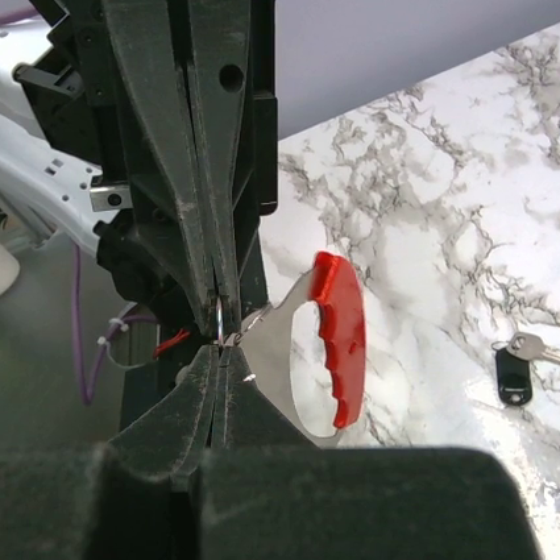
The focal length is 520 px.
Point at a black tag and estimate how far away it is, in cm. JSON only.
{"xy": [513, 369], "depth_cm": 37.6}
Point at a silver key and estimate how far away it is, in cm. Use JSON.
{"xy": [527, 347], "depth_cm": 38.4}
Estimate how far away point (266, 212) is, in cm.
22.5
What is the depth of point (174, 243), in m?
0.198
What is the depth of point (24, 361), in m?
0.623
